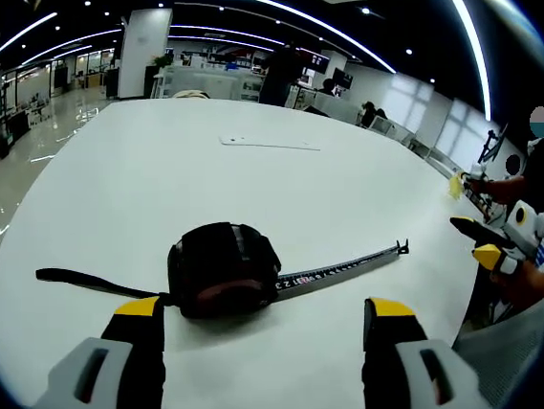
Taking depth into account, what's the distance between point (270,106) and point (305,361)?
Approximately 107.6 cm.
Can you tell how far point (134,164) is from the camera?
Approximately 30.6 cm.
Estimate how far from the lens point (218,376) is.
Approximately 11.3 cm.
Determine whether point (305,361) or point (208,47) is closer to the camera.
Point (305,361).
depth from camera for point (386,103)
Approximately 483.5 cm.
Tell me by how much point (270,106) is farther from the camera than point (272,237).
Approximately 73.2 cm.
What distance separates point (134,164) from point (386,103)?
Approximately 657.2 cm.
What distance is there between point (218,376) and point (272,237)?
Approximately 17.7 cm.
